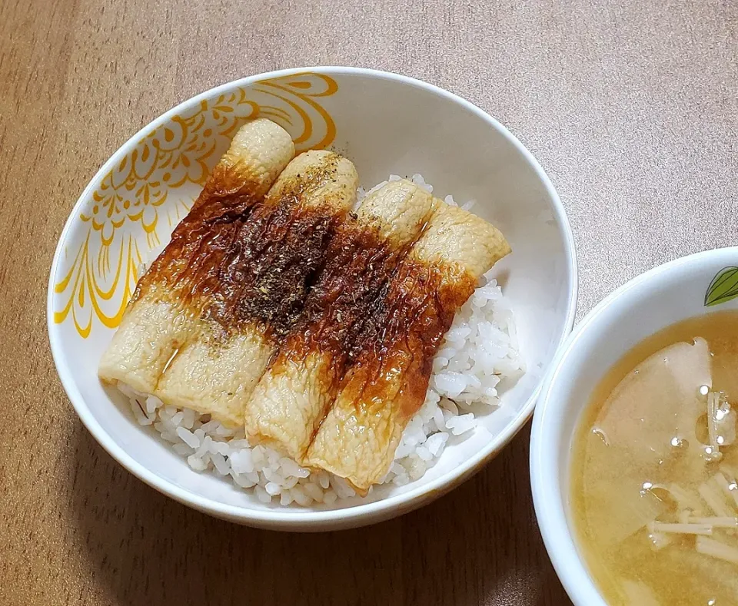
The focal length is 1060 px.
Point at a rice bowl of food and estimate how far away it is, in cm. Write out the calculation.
Position in the image: (310, 298)
Endpoints: (52, 352), (571, 240)
Apparent span = √((571 − 52)² + (352 − 240)²) = 531 px
True span ≈ 16.8 cm
Depth = focal length × true span ÷ apparent span = 1060 × 16.8 ÷ 531 = 33.5 cm
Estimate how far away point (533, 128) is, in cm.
38.8
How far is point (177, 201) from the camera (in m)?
0.37
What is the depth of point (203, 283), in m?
0.34
